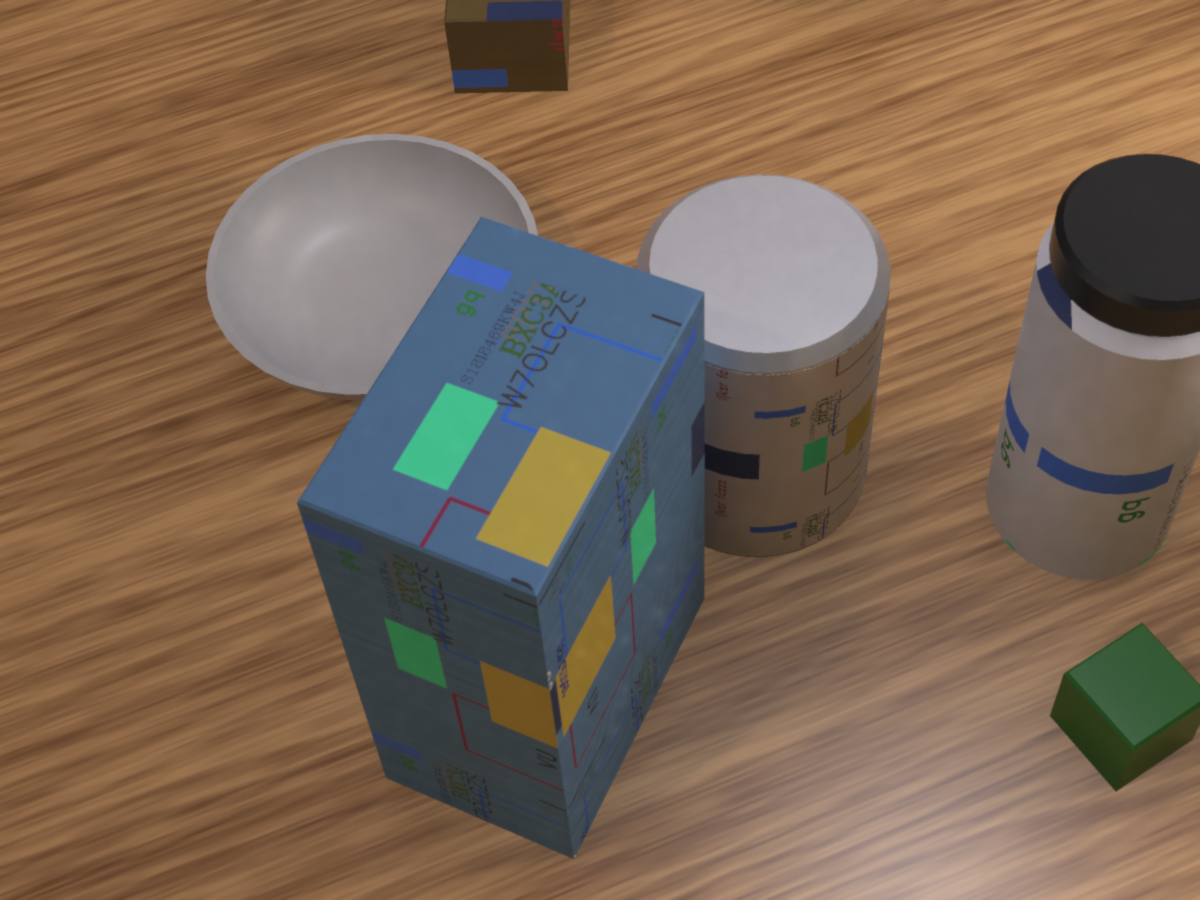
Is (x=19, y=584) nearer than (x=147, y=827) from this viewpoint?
No

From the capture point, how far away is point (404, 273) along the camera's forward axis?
70.9cm

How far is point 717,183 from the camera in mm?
586

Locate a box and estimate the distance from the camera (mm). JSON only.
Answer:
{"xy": [520, 529], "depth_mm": 462}

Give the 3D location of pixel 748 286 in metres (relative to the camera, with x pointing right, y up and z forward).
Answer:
(0.043, 0.047, 0.564)

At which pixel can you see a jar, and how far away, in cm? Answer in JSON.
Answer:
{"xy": [1105, 374], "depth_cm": 53.7}

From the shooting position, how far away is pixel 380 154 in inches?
28.22

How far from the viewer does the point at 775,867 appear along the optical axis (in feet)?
1.910

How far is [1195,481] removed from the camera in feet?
2.132

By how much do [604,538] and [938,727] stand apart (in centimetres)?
16.6

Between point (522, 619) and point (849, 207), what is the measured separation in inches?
7.22

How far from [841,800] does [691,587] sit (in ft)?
0.259

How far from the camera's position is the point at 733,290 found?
56.3 centimetres

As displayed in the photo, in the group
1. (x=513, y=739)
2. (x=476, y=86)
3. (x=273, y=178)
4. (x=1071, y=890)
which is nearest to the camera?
(x=513, y=739)

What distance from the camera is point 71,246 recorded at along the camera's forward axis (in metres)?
0.728

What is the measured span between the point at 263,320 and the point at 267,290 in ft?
0.047

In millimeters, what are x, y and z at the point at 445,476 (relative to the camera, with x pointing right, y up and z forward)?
(-37, -6, 472)

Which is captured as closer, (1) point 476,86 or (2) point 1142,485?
(2) point 1142,485

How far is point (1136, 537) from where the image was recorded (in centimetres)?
60.7
